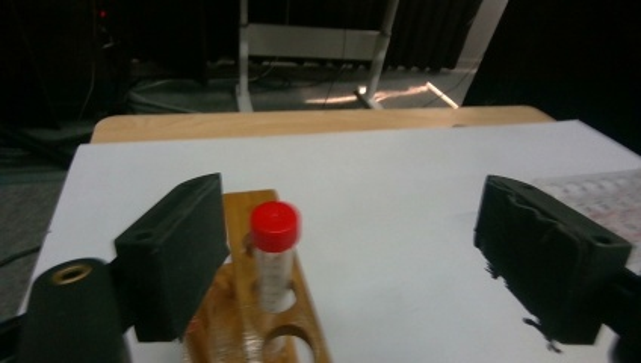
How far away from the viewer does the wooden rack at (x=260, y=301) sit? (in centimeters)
15.5 centimeters

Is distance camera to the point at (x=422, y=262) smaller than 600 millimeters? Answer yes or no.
yes

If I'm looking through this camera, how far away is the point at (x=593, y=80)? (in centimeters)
107.3 centimeters

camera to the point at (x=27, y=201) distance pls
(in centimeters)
105.0 centimeters

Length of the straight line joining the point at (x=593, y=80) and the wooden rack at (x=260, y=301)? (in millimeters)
1362 millimeters

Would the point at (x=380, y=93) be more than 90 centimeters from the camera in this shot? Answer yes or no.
yes

